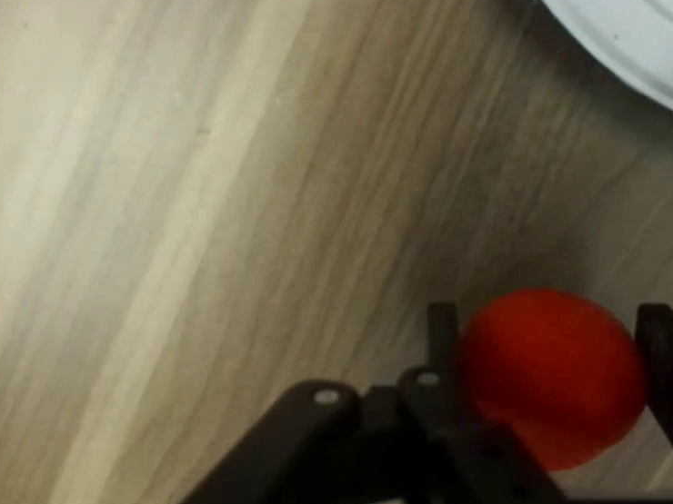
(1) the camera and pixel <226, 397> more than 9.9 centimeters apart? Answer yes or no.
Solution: yes
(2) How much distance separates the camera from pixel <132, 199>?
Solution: 17.4 centimeters
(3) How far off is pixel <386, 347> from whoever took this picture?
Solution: 18.6 centimeters
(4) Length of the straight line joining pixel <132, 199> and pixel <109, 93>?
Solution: 2.6 centimeters
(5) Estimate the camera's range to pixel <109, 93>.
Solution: 16.6 centimeters
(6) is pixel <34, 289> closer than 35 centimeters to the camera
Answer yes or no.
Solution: yes
